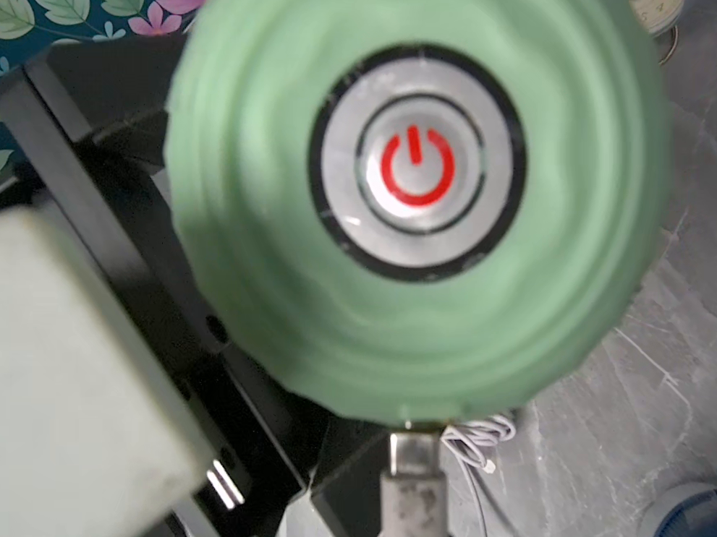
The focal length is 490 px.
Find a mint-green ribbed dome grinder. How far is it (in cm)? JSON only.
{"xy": [420, 133], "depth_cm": 6.9}
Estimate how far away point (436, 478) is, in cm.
7.5
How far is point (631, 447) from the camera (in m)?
0.33
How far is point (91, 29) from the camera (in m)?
0.51
